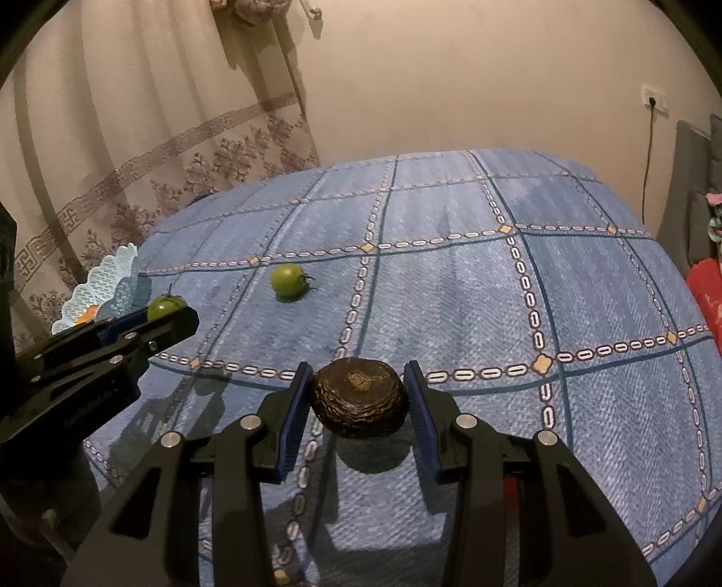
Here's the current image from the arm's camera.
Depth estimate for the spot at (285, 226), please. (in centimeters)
31.6 centimeters

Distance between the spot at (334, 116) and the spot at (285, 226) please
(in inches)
34.7 inches

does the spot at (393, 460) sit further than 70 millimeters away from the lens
yes

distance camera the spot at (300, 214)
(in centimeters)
33.2 centimeters

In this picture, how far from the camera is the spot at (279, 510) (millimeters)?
111 millimeters

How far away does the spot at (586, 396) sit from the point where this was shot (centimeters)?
10.5 centimeters

